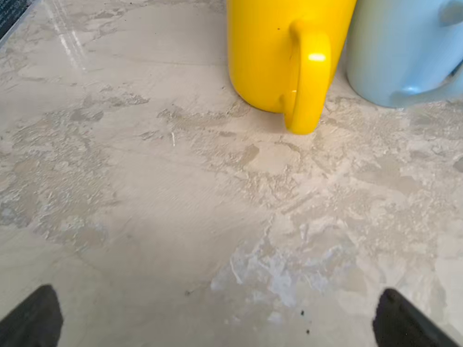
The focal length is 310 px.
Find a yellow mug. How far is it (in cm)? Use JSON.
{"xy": [291, 14], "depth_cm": 16.2}
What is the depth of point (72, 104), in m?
0.24
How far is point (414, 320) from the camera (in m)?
0.07
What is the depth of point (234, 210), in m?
0.19
